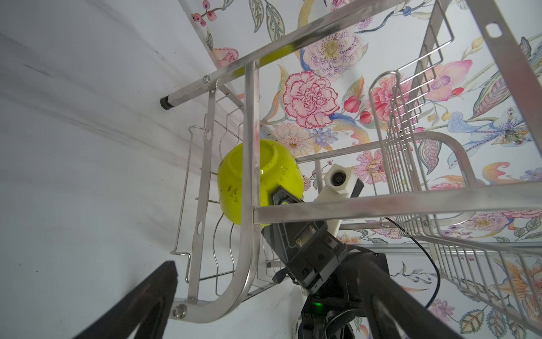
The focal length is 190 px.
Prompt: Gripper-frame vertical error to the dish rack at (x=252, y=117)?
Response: 4.4 cm up

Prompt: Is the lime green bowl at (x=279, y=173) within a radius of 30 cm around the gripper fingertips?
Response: yes

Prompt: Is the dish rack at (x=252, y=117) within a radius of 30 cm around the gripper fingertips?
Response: yes

